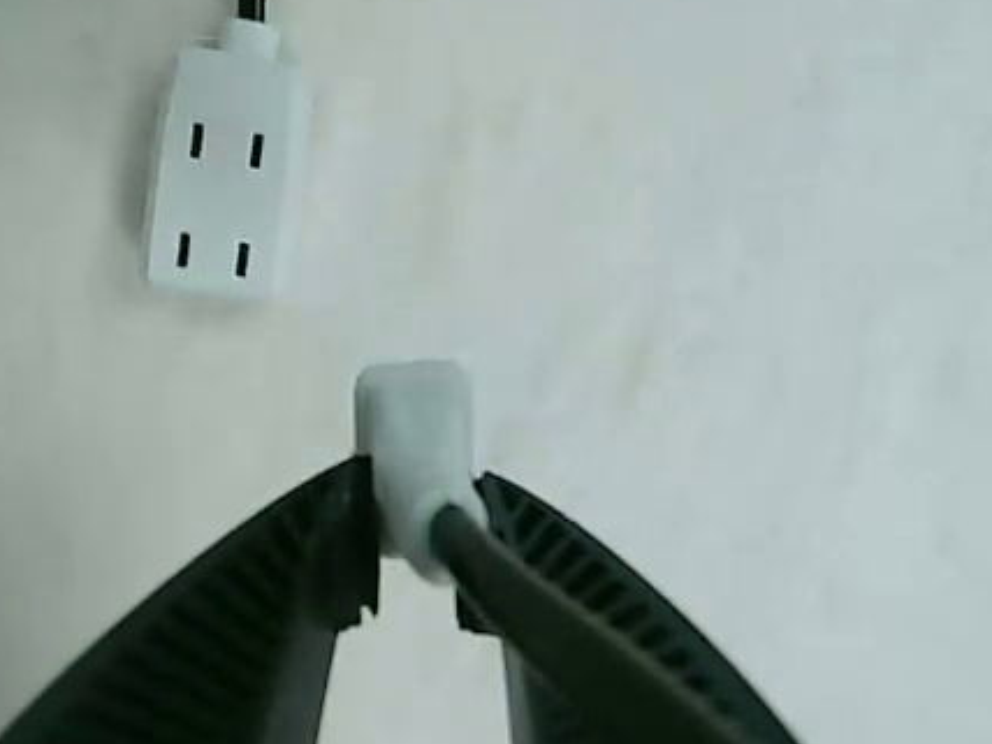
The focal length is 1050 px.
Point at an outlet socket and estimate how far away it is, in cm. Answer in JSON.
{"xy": [212, 172], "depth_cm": 22.7}
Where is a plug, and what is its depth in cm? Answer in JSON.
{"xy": [411, 425], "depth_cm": 13.6}
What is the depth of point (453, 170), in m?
0.23
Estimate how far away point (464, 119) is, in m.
0.23
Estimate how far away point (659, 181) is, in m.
0.23
